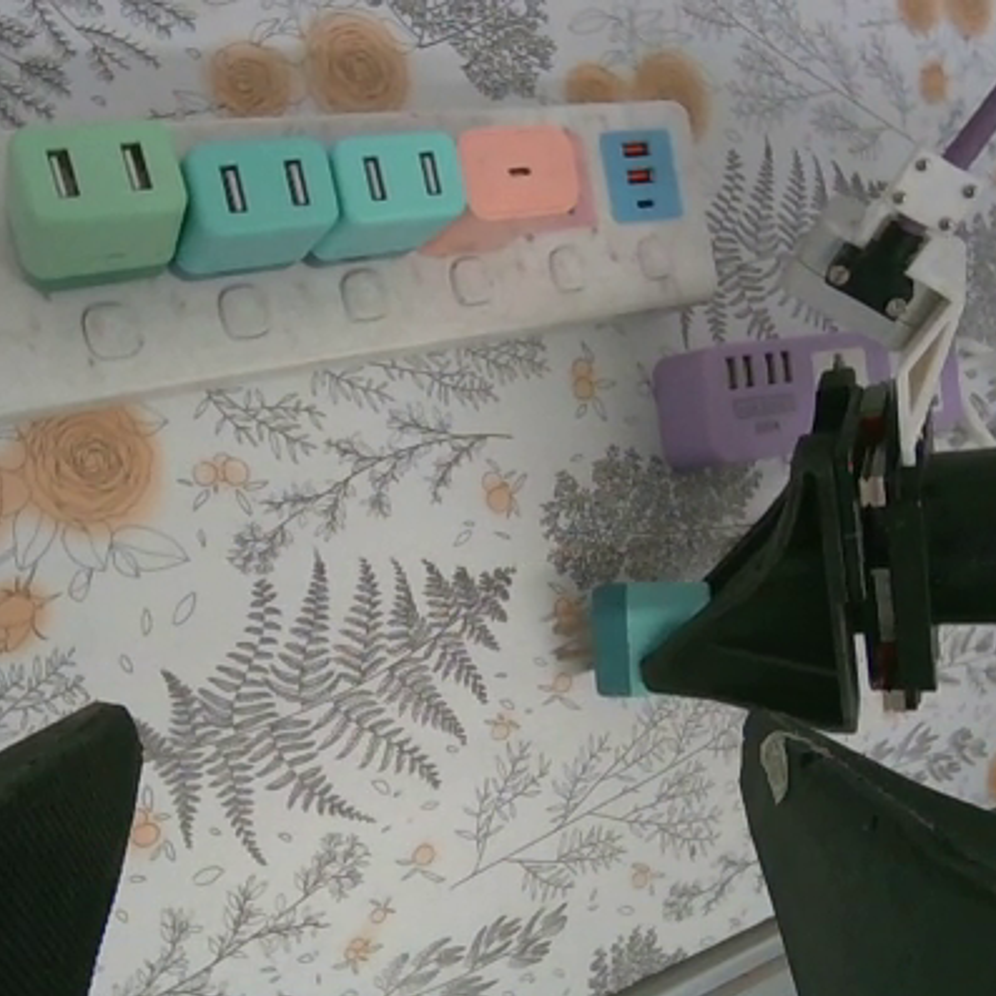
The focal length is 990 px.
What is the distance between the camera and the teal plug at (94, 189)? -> 24.2 cm
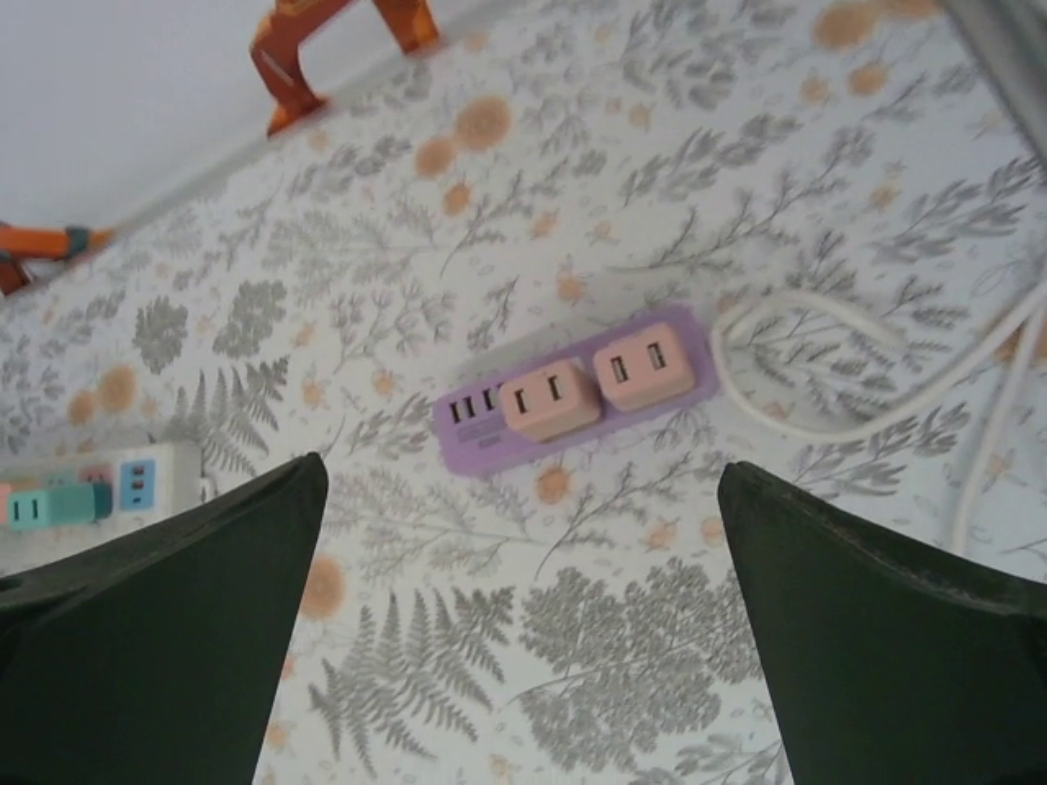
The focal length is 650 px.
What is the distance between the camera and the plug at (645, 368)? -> 29.3 cm
